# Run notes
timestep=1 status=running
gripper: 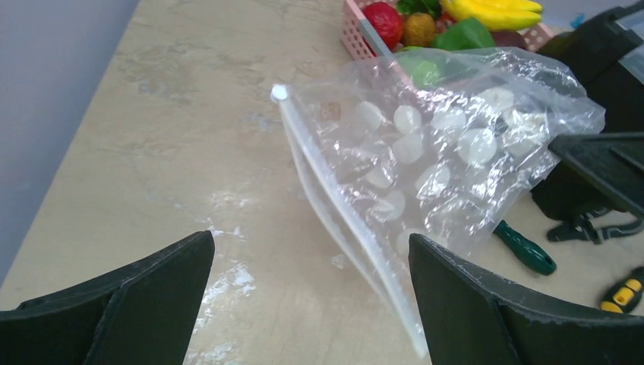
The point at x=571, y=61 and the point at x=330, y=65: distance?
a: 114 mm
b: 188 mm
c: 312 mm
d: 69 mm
c
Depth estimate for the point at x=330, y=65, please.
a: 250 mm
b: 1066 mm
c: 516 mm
c
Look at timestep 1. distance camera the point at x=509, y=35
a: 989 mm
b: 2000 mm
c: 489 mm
c
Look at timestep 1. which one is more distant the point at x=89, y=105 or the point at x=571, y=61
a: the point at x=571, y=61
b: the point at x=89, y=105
b
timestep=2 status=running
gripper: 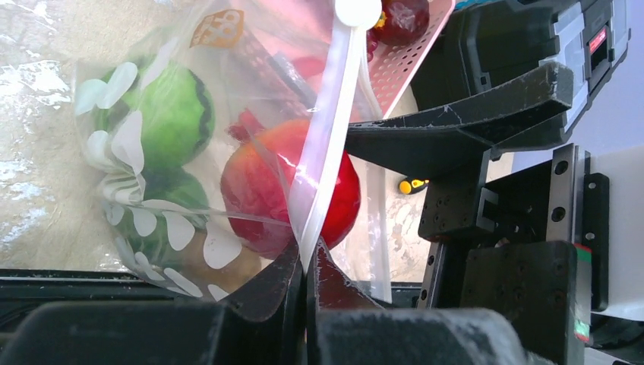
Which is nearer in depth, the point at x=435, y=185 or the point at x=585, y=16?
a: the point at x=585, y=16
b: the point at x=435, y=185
b
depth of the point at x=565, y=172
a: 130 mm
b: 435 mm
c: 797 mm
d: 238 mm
a
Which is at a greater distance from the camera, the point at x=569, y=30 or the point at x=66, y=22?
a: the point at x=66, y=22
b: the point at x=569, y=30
b
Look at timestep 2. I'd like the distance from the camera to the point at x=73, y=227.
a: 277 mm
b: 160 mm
a
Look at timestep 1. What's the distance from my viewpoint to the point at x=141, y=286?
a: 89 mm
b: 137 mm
a
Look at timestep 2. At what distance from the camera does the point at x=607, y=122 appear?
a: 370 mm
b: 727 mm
b
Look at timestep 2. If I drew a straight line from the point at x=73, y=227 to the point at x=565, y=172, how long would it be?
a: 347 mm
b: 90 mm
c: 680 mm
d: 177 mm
a
